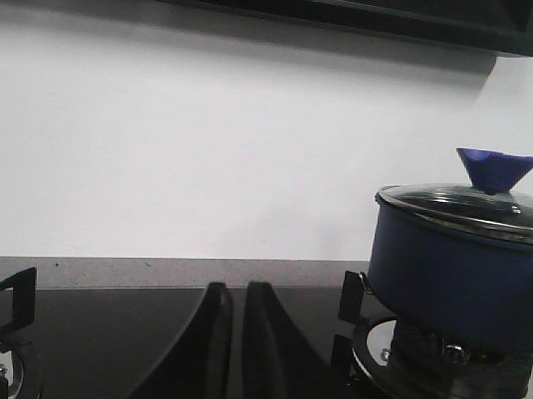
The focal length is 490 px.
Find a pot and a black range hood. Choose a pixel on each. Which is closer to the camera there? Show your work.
Pot: pixel (464, 267), depth ~ 34.2 cm
Black range hood: pixel (489, 4), depth ~ 62.0 cm
Compare the depths: 34.2 < 62.0
Answer: pot
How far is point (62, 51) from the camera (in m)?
0.530
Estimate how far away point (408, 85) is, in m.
0.653
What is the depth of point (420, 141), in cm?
67.5
